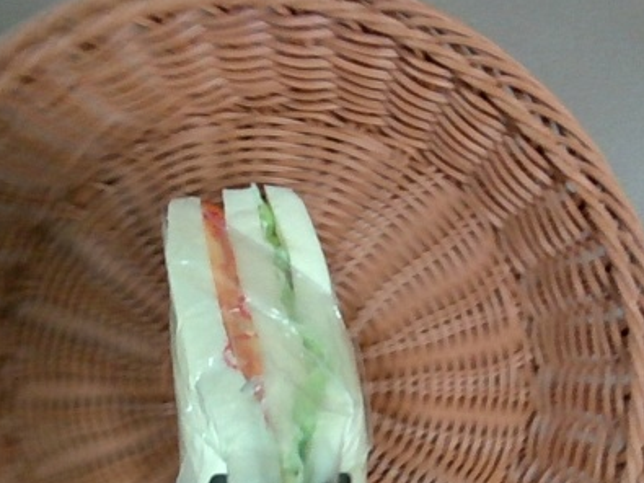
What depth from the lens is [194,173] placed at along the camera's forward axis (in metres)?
0.259

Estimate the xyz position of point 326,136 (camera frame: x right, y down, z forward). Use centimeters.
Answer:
(0.2, -4.1, 25.7)

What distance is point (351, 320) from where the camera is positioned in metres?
0.254

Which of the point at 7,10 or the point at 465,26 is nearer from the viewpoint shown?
the point at 465,26

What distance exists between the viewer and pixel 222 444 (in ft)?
0.485

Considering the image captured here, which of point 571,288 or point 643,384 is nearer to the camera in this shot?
point 643,384

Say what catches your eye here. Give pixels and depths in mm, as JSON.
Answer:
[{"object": "basket", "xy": [488, 219], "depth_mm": 251}, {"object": "sandwich", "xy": [263, 364], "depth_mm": 158}]

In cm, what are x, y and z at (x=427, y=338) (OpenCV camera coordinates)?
(4.3, 3.9, 25.0)

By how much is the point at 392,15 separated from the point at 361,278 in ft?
0.320

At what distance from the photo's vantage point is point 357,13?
0.213 m

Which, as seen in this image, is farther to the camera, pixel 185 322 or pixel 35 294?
pixel 35 294

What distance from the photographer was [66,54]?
224 millimetres

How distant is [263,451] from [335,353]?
0.107 feet

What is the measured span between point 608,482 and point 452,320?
0.082 metres

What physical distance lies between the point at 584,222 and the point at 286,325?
0.115 metres

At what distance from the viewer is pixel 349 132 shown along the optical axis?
0.256 m

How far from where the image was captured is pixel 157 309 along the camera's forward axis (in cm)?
26.2

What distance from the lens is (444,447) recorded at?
0.820 ft
